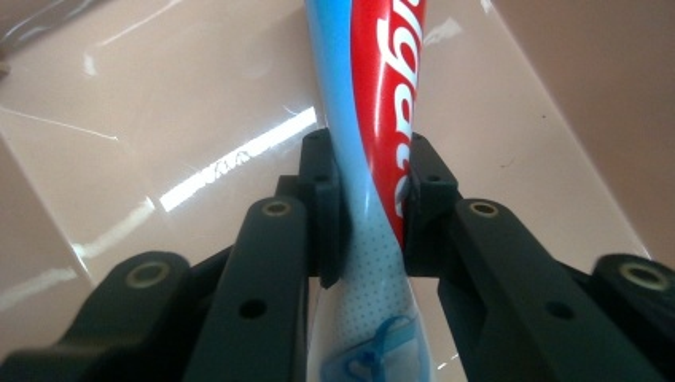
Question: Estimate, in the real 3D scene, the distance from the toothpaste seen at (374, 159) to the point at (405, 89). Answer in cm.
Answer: 2.0 centimeters.

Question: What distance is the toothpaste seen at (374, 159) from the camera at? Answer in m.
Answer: 0.089 meters.

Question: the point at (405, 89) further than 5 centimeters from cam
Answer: Yes.

